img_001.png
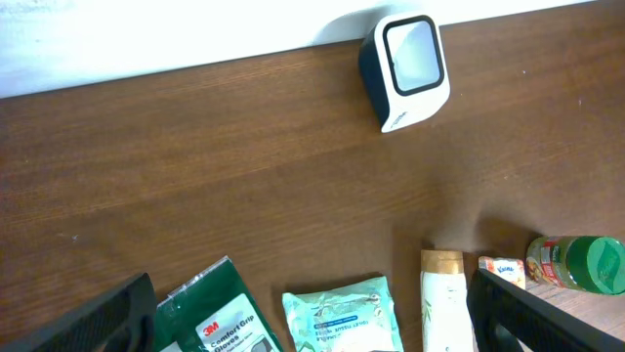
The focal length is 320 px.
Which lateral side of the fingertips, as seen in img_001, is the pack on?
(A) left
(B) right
(A)
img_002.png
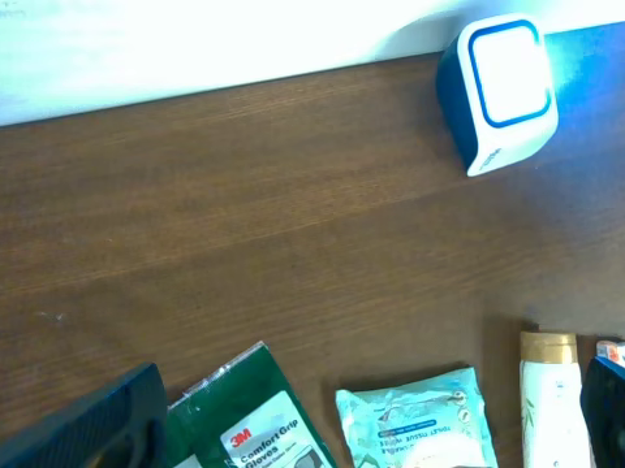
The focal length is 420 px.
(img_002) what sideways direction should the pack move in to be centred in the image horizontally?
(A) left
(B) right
(A)
